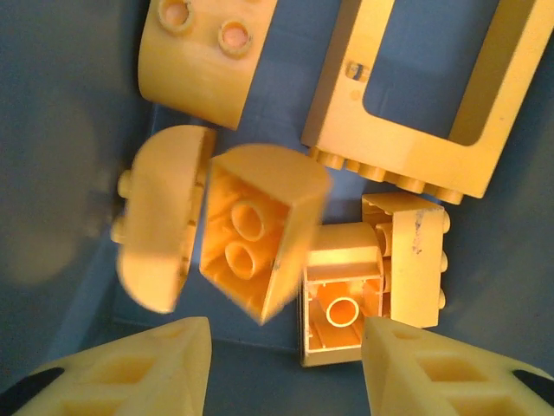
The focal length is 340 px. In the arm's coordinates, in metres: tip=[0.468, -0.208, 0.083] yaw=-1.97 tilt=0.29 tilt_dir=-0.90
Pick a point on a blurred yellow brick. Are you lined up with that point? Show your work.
Blurred yellow brick: at (260, 234)
Where the gripper would land: (278, 306)
Offset right in the image ≈ -0.005 m
Offset up in the image ≈ 0.026 m
Image right, in the arm's axes = (cos(yaw), sin(yaw)) = (cos(-1.97), sin(-1.97)) = (-0.389, -0.921)
Image up, in the arm's axes = (-sin(yaw), cos(yaw)) = (0.921, -0.389)
Move = offset right * image right + offset up * image up = -0.005 * (-0.389, -0.921) + 0.026 * (0.921, -0.389) = (0.026, -0.006) m
New position = tip + move = (0.468, -0.208) + (0.026, -0.006) = (0.494, -0.214) m
Distance to move = sqrt(0.026^2 + (-0.006)^2) = 0.027 m
Lined up (within 0.02 m)? 0.027 >= 0.02, so no
